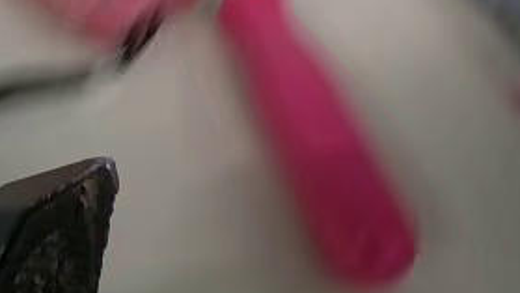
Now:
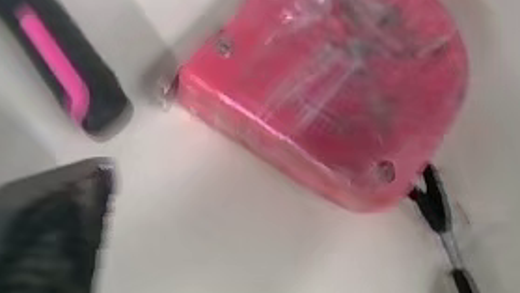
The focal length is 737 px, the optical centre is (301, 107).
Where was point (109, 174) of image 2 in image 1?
on the gripper
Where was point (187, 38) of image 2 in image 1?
out of view
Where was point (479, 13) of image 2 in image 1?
out of view
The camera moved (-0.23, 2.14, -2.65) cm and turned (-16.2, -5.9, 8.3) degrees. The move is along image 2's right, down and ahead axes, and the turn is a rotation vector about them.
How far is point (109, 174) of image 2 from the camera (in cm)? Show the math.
Match in image 1: it moves with the camera, so can't triangulate
Depth: about 10.2 cm
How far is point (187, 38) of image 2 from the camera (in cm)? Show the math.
Match in image 1: out of view, so can't triangulate
Depth: about 17.6 cm
